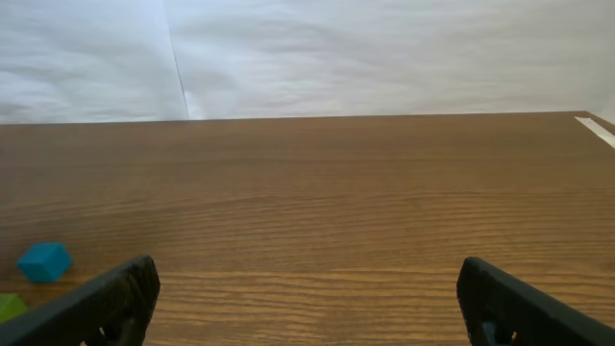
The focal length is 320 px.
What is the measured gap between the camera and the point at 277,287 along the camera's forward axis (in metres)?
0.295

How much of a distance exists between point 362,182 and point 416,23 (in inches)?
12.18

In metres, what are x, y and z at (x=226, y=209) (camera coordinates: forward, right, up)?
(0.394, -0.100, -0.041)

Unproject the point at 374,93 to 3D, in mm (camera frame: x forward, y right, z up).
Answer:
(607, 132, 160)

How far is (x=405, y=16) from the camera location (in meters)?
0.532

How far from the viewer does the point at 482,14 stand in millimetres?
532

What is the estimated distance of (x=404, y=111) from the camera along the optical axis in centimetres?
62.7

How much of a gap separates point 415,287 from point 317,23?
446 mm

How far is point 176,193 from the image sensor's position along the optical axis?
423mm

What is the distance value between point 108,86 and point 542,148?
77.6 cm

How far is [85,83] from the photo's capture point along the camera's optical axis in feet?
1.935

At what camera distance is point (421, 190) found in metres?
0.418

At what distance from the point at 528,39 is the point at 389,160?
1.158ft

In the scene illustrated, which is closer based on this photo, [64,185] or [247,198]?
[247,198]

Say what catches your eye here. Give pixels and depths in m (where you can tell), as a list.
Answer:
- blue cube (43,259): 0.297 m
- green cube (10,307)
- white backdrop (385,58): 0.570 m

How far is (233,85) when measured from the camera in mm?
594

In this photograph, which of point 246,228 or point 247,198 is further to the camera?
point 247,198

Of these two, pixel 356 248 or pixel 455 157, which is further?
pixel 455 157
